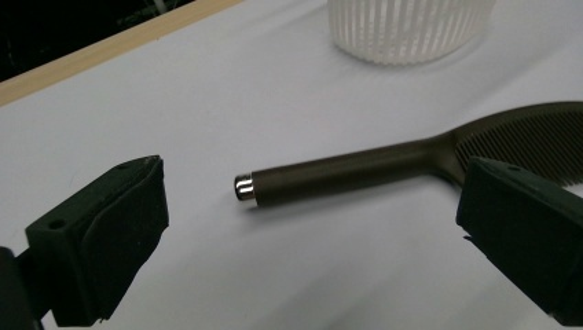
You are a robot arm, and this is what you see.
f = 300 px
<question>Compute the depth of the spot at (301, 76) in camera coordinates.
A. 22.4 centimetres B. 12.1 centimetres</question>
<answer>A</answer>
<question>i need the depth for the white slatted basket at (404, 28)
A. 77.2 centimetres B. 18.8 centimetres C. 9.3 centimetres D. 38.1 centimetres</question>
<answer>B</answer>
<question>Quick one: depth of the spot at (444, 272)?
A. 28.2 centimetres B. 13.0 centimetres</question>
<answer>B</answer>
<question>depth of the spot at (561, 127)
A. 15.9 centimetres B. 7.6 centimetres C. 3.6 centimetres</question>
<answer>A</answer>
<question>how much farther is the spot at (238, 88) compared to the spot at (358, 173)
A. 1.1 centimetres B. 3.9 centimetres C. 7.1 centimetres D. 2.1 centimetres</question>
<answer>C</answer>
